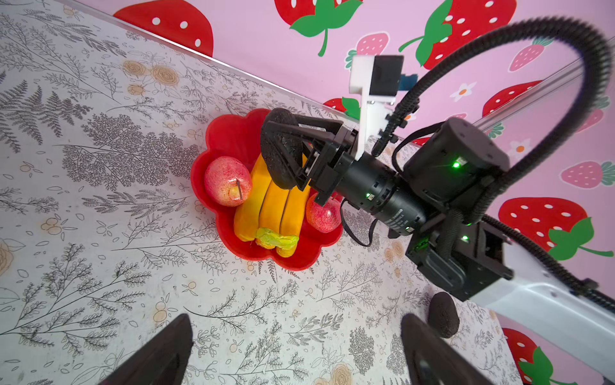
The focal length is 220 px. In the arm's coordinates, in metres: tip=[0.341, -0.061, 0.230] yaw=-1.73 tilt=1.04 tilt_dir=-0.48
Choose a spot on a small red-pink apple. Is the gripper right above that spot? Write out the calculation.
Small red-pink apple: pixel (227, 174)
Where the gripper would land: (211, 327)
Error right in the image ≈ -0.022 m (measured in the arm's xy plane; from this camera angle, the point appears right of the landing spot)
Error up in the image ≈ 0.155 m
Image right, in the arm's axes = (cos(yaw), sin(yaw)) = (cos(-1.73), sin(-1.73)) = (-0.159, -0.987)
Image up, in the arm's axes = (-sin(yaw), cos(yaw)) = (0.987, -0.159)
Move = error right × image right + error up × image up = -0.022 × (-0.159, -0.987) + 0.155 × (0.987, -0.159) = (0.156, -0.003) m
New position = tip + move = (0.341, -0.061) + (0.156, -0.003) = (0.497, -0.064) m
Length of the move = √(0.156² + (-0.003)²) = 0.156 m
Lined up (within 0.02 m)? 0.156 ≥ 0.02, so no
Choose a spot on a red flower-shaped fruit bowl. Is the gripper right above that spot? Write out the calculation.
Red flower-shaped fruit bowl: pixel (233, 132)
Where the gripper would land: (211, 327)
Error right in the image ≈ -0.019 m (measured in the arm's xy plane; from this camera angle, the point appears right of the landing spot)
Error up in the image ≈ 0.249 m
Image right, in the arm's axes = (cos(yaw), sin(yaw)) = (cos(-1.73), sin(-1.73)) = (-0.159, -0.987)
Image up, in the arm's axes = (-sin(yaw), cos(yaw)) = (0.987, -0.159)
Move = error right × image right + error up × image up = -0.019 × (-0.159, -0.987) + 0.249 × (0.987, -0.159) = (0.249, -0.021) m
New position = tip + move = (0.341, -0.061) + (0.249, -0.021) = (0.590, -0.082) m
Length of the move = √(0.249² + (-0.021)²) = 0.250 m
Lined up (within 0.02 m)? 0.250 ≥ 0.02, so no
